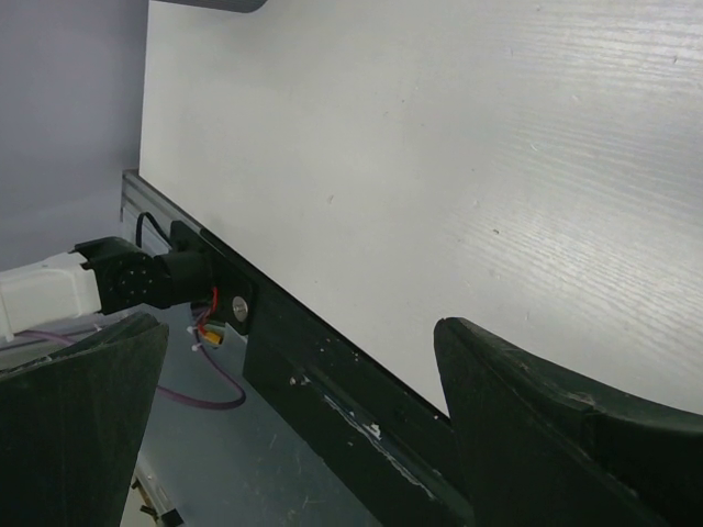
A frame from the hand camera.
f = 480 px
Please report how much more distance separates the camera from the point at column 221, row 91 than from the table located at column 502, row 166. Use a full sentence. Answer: Behind the table located at column 502, row 166, at a greater camera distance, sits the point at column 221, row 91, by 21.2 centimeters.
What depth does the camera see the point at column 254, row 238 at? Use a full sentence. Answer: In camera coordinates, the point at column 254, row 238 has a depth of 51.1 centimeters.
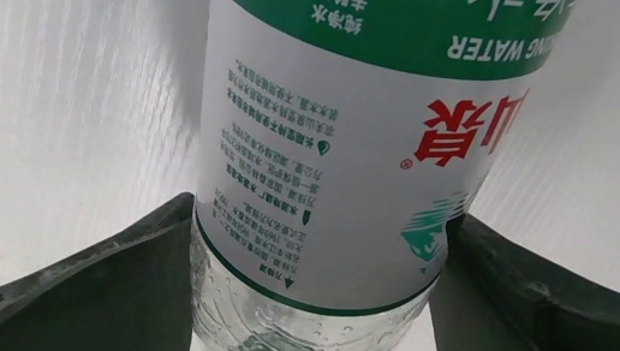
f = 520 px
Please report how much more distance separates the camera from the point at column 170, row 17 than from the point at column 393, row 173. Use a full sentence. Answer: Behind the point at column 393, row 173, at a greater camera distance, sits the point at column 170, row 17, by 4.9 centimeters.
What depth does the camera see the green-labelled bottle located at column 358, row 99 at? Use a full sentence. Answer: In camera coordinates, the green-labelled bottle located at column 358, row 99 has a depth of 8.1 centimeters.
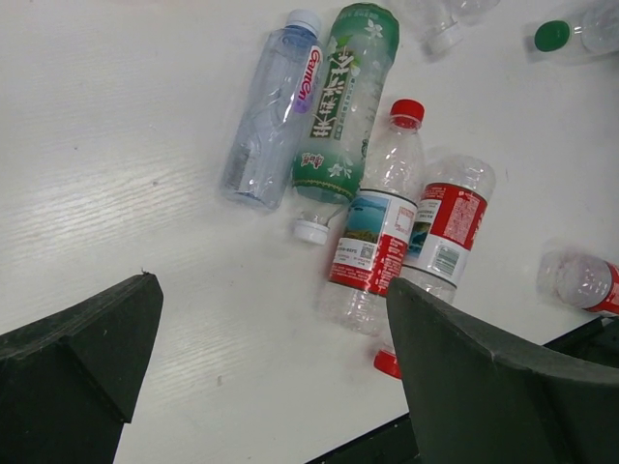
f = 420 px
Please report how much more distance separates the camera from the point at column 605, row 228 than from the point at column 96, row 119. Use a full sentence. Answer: Behind the point at column 96, row 119, at a greater camera distance, sits the point at column 605, row 228, by 21.5 centimeters.
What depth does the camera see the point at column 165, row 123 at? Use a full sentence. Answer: In camera coordinates, the point at column 165, row 123 has a depth of 36.9 centimeters.
